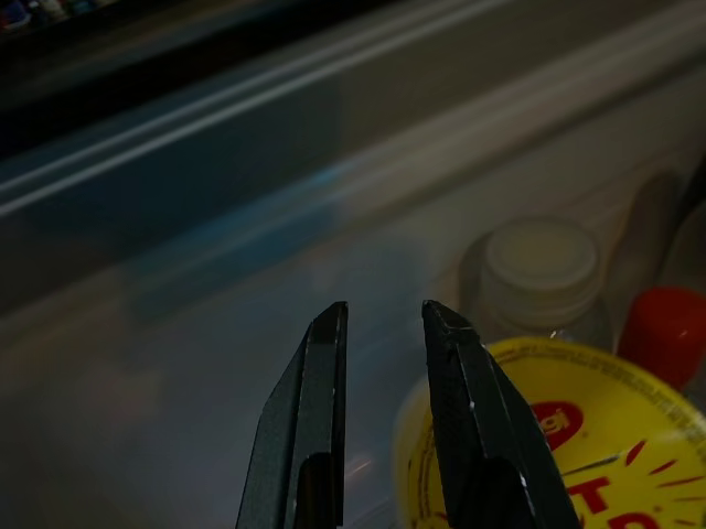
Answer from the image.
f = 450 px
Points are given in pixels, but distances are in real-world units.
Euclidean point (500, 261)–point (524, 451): 10cm
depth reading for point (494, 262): 16cm
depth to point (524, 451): 7cm
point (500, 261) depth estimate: 16cm
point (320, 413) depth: 7cm
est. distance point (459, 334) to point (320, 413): 3cm
